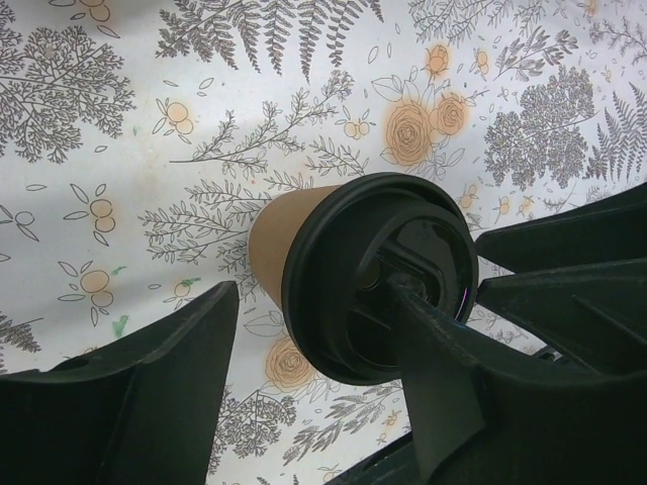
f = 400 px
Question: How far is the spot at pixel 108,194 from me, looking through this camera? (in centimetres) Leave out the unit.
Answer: 19.3

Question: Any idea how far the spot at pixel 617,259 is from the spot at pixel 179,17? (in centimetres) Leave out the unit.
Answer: 24.1

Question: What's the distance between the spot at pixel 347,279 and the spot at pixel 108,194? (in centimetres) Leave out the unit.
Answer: 13.2

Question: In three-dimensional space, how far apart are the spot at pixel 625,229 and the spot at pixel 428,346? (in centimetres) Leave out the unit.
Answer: 13.6

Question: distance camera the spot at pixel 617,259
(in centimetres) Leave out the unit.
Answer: 18.3

